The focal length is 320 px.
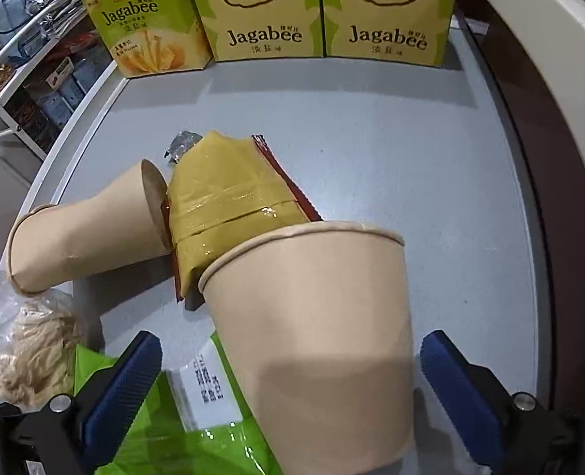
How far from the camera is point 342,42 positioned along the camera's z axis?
22.6 cm

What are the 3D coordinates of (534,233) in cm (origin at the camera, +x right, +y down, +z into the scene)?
(14.6, -0.4, 15.2)

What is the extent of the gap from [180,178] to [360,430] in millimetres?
130

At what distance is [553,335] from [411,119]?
168 millimetres

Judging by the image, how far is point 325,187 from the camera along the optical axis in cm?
18.5

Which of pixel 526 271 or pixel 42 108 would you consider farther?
pixel 42 108

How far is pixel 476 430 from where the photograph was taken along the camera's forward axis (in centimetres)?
6.4

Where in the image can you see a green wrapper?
(189, 458)

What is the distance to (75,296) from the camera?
176 millimetres

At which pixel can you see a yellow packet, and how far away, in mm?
[226, 190], 147 mm

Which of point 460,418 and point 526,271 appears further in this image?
point 526,271

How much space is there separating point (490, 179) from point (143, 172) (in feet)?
0.66

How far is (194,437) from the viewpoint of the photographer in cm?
11.0

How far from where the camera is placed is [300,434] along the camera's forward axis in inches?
3.39

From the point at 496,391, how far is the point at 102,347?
195mm

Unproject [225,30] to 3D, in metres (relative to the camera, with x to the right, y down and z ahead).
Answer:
(-0.057, -0.178, 0.227)

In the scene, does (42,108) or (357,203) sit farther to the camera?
(42,108)

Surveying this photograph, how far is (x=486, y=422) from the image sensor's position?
0.06 metres

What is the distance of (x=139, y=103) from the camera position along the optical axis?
255mm
